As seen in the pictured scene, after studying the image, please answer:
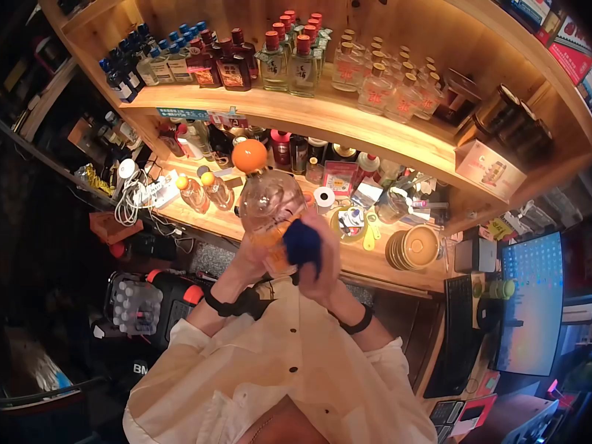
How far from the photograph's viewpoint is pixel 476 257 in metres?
0.629

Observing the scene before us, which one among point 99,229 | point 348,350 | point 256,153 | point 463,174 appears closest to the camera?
point 256,153

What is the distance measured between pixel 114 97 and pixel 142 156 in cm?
41.3

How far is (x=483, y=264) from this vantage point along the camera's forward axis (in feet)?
2.007

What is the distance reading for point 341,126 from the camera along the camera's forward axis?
44.6 cm

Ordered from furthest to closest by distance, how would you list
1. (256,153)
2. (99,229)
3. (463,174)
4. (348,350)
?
(99,229)
(463,174)
(348,350)
(256,153)

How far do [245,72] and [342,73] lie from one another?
22.2 cm

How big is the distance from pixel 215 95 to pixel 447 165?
588 millimetres

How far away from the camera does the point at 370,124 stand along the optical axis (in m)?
0.449

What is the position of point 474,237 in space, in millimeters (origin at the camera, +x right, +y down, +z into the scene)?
(669, 59, 653)

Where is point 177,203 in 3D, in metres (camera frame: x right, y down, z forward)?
(-0.459, -0.074, 0.792)

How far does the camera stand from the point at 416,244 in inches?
25.18

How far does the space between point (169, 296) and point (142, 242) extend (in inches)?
17.46

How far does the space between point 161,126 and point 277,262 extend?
0.783 m

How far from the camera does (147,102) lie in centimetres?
48.6

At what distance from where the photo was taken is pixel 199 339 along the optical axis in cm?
36.0

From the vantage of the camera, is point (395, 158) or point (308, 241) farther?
point (395, 158)

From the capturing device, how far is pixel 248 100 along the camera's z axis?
0.470 m

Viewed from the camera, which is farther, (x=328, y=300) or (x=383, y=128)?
(x=383, y=128)

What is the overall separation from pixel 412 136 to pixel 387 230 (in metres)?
0.409

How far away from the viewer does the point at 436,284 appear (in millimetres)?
728

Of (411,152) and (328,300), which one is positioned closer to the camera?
(328,300)

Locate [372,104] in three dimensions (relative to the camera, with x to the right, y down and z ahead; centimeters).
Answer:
(17.0, -26.0, 43.1)
